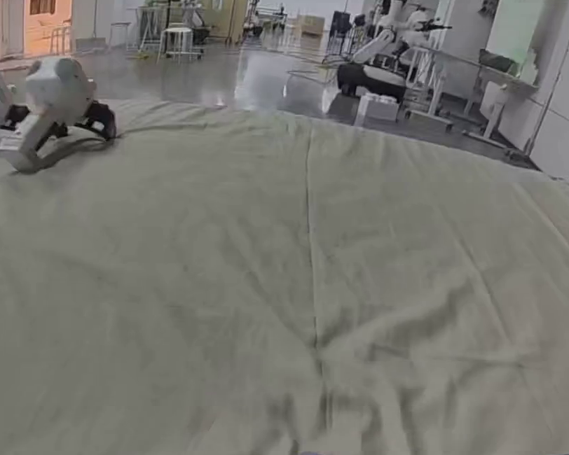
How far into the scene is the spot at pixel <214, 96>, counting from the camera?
About 137.5 inches.
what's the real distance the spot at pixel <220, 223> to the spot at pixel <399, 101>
About 146.1 inches.
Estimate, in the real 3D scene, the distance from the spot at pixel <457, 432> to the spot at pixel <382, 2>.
About 164.3 inches.
